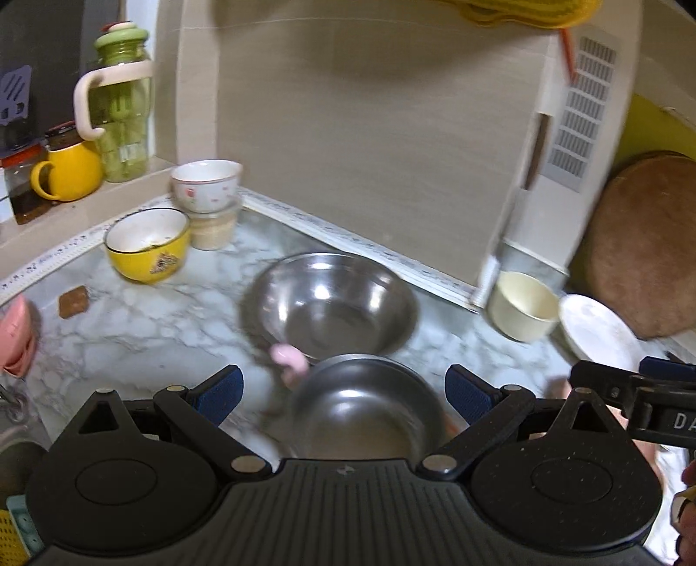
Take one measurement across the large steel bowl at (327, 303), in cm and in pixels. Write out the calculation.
True size ≈ 18.7 cm
Opposite edges: (253, 314), (413, 295)
Size in the image = √((413 - 253)² + (314 - 295)²) = 161 px
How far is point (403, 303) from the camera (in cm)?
39.0
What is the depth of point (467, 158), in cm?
31.8
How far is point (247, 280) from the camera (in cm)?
45.8
